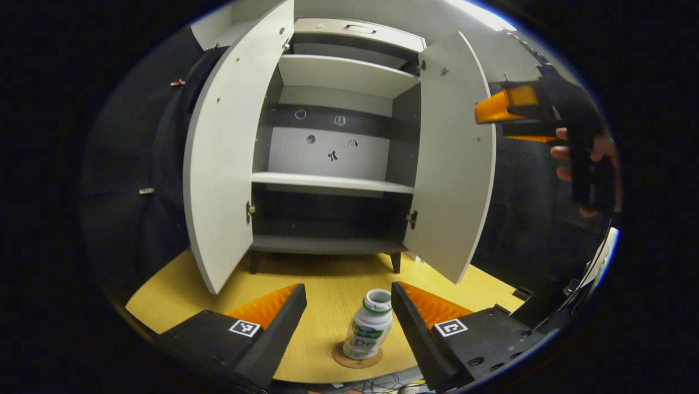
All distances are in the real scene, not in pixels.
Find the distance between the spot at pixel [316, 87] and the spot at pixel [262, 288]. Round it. 89 centimeters
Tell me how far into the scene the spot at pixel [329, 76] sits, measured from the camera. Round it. 55 centimeters
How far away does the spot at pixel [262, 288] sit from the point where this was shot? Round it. 42 centimeters
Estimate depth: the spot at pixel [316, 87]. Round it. 66 centimeters
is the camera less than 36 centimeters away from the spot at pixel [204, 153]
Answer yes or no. yes
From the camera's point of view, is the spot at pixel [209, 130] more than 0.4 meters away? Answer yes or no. no
